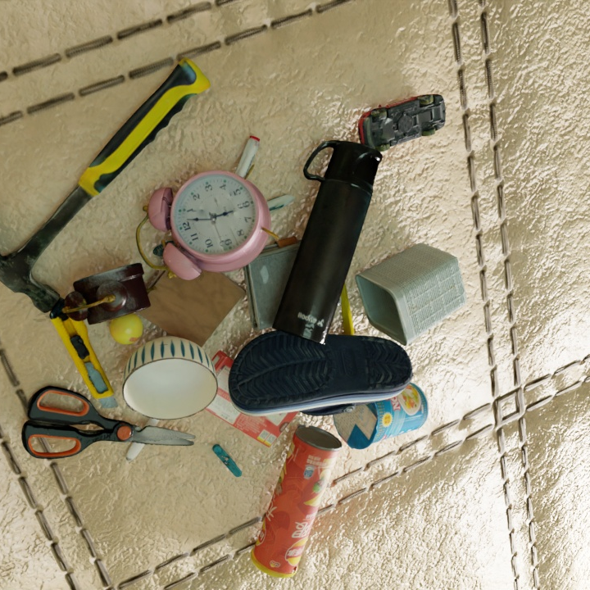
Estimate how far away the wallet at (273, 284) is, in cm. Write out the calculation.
Edge pixels: (247, 291), (348, 291)
Actual size across the line of sight ≈ 12.9 cm
Size in the image = 348 − 247 = 101 px
Focal length ≈ 750 px
Distance from the camera = focal length × actual size / size in the image = 750 × 12.9 / 101 = 95.8 cm
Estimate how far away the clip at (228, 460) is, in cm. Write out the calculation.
Edge pixels: (214, 444), (240, 476)
Actual size across the line of sight ≈ 5.8 cm
Size in the image = √((240 − 214)² + (476 − 444)²) = 41 px
Distance from the camera = focal length × actual size / size in the image = 750 × 5.8 / 41 = 106.1 cm
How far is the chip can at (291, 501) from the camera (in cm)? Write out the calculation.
Edge pixels: (322, 429), (270, 575)
Actual size across the line of sight ≈ 22.4 cm
Size in the image = √((322 − 270)² + (575 − 429)²) = 155 px
Distance from the camera = focal length × actual size / size in the image = 750 × 22.4 / 155 = 108.4 cm
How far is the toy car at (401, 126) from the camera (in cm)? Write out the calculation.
Edge pixels: (359, 135), (445, 110)
Actual size across the line of sight ≈ 11.2 cm
Size in the image = √((445 − 359)² + (135 − 110)²) = 90 px
Distance from the camera = focal length × actual size / size in the image = 750 × 11.2 / 90 = 93.3 cm
